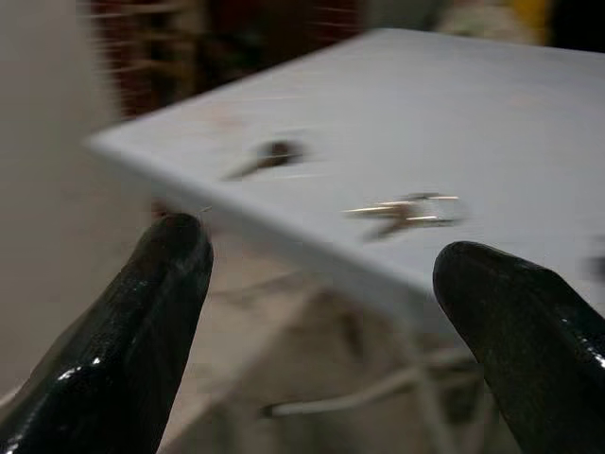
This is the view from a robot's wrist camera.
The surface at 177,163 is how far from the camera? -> Approximately 386 mm.
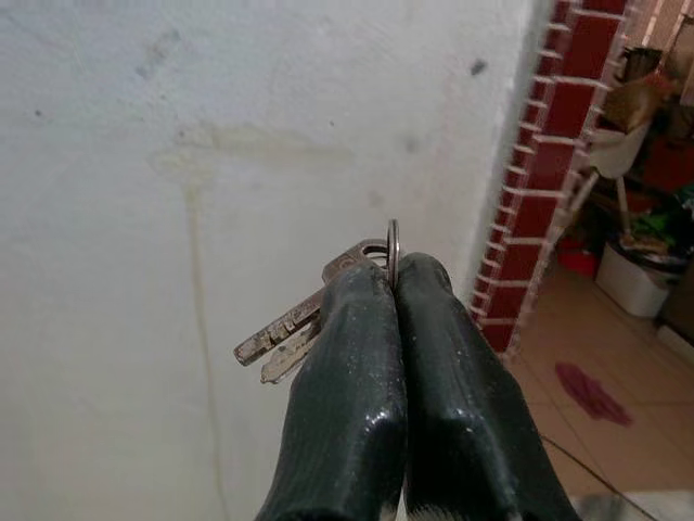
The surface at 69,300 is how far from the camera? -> Approximately 428 mm.
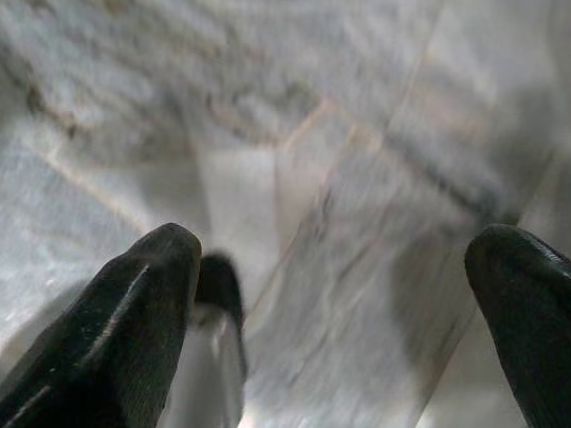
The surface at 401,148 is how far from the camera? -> Approximately 655 mm.
